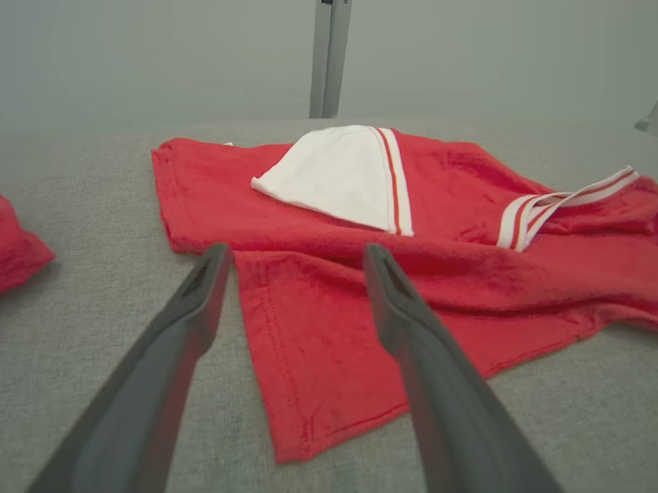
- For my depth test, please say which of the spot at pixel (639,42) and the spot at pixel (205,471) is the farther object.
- the spot at pixel (639,42)
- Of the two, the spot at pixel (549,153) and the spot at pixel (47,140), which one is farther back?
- the spot at pixel (549,153)
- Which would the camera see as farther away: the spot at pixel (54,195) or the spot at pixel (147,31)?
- the spot at pixel (147,31)
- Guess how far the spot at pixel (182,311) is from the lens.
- 7.7 cm
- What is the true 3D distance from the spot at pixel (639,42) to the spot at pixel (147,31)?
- 113.0 cm
